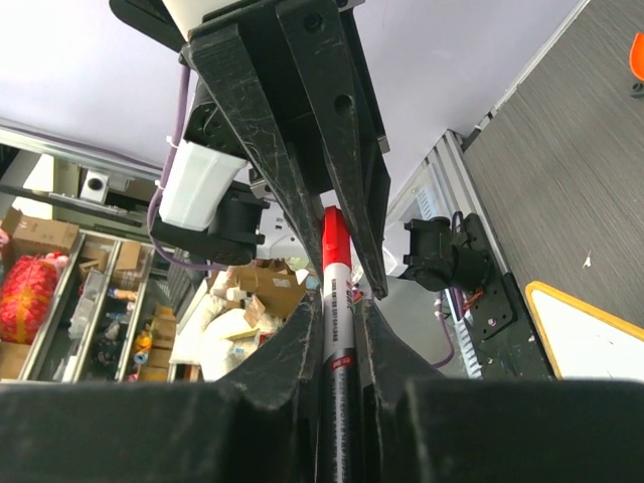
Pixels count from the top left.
Q1. Which one's further back, the whiteboard located at column 634, row 352 or the spot at pixel column 21, row 333? Return JSON.
A1. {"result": "spot at pixel column 21, row 333"}

Q2. How far do you reckon the spot at pixel column 282, row 134 is from the whiteboard located at column 634, row 352 (inches)? Return JSON.
A2. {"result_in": 9.9}

Q3. Need depth of the spot at pixel column 105, row 137 from the camera. Answer in inches. Return JSON.
A3. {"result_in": 32.6}

Q4. Where along the depth axis is the spot at pixel column 438, row 320, counting from the camera (inches)? Return JSON.
A4. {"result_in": 27.9}

